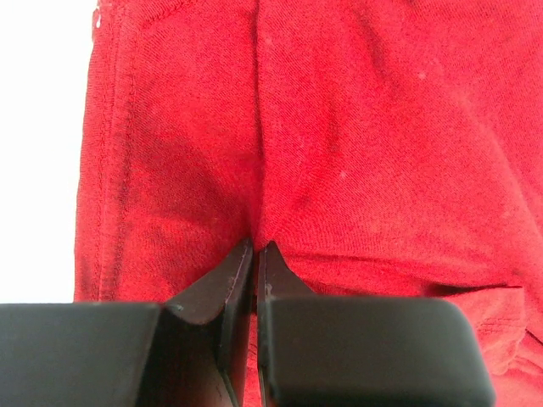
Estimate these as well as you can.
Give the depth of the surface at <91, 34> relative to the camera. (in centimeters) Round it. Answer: 11cm
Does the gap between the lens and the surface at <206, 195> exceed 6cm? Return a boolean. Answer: true
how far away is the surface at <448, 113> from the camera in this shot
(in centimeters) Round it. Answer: 14cm
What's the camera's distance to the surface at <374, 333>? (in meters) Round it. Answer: 0.03m
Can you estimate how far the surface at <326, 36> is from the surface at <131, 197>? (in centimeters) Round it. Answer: 10cm
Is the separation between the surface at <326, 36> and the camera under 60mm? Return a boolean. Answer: false
